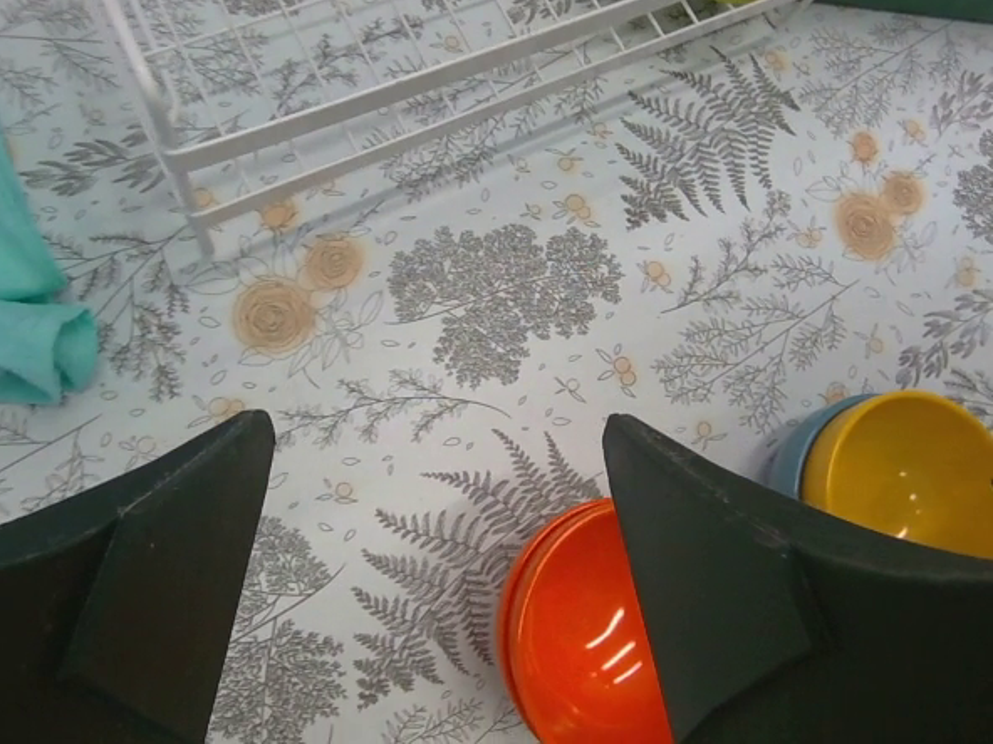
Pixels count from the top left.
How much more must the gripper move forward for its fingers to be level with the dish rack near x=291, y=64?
266 mm
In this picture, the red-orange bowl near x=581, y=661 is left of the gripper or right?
right
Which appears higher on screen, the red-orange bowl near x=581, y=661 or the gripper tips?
the gripper tips
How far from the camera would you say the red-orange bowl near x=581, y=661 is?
295 mm
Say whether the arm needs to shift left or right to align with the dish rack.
left
